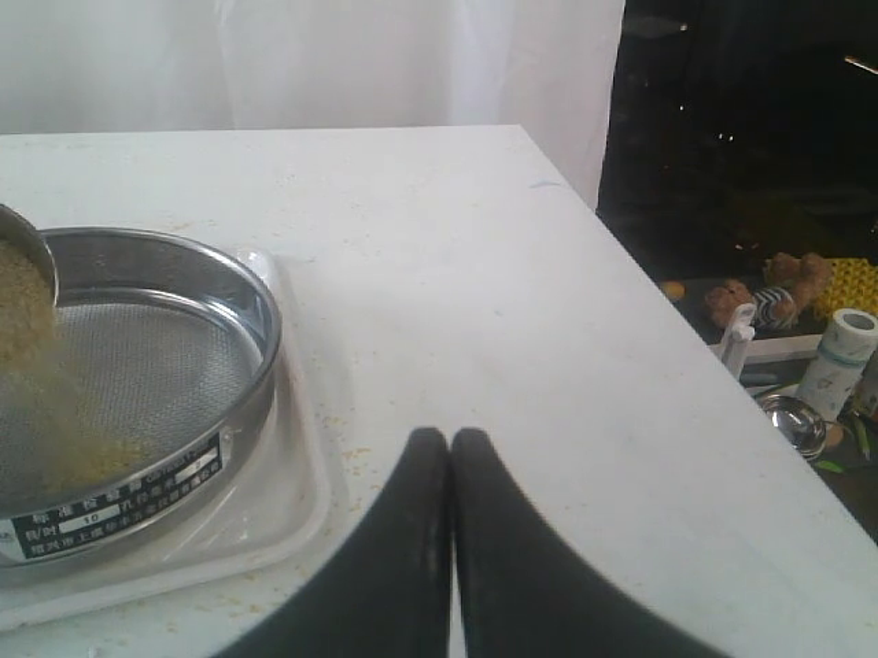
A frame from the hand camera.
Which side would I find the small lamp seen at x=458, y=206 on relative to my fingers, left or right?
not visible
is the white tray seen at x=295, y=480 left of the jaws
yep
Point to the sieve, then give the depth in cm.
x=248, y=344, 39.5 cm
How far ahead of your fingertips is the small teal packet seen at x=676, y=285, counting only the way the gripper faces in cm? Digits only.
not in the image
